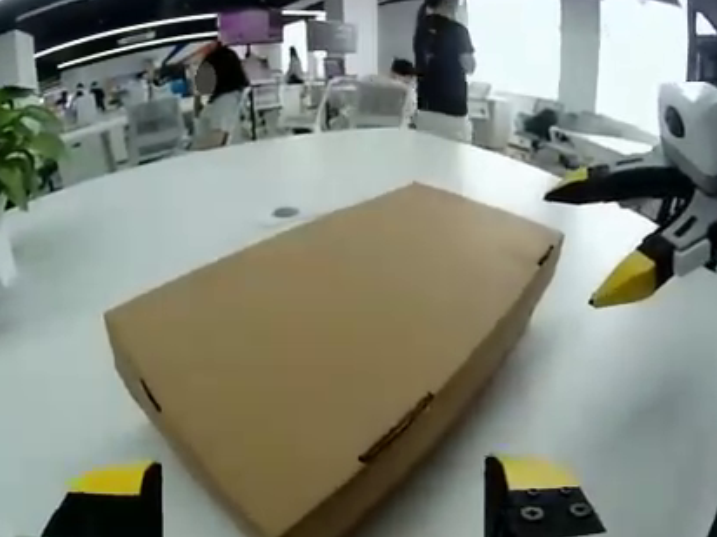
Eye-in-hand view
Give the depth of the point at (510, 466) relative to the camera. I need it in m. 0.098
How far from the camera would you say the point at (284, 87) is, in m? 4.509
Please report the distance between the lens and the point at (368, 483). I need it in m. 0.119
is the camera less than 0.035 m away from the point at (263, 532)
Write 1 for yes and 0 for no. 0
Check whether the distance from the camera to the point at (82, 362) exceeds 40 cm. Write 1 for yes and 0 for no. 0
